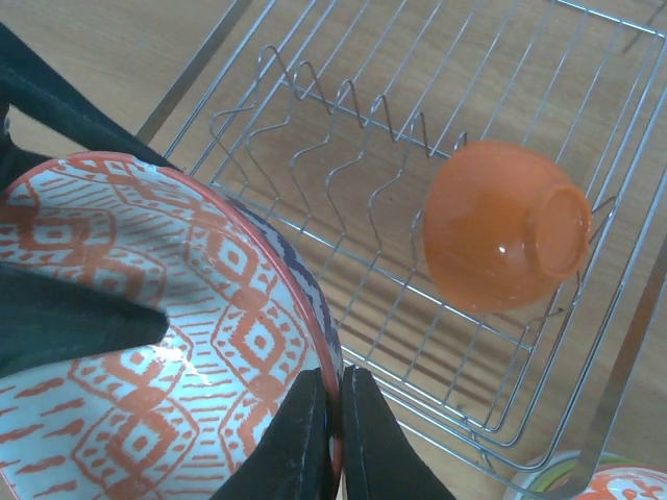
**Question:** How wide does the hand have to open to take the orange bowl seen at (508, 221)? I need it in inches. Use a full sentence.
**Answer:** A gripper closing on the orange bowl seen at (508, 221) needs an opening of about 3.9 inches.

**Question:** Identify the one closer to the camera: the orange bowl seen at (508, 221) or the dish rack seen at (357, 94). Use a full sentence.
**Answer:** Comparing how far the orange bowl seen at (508, 221) and the dish rack seen at (357, 94) are from the camera, the nearer is the orange bowl.

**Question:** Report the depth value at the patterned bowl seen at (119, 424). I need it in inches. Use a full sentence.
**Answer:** The patterned bowl seen at (119, 424) has a depth from the camera of 5.4 inches.

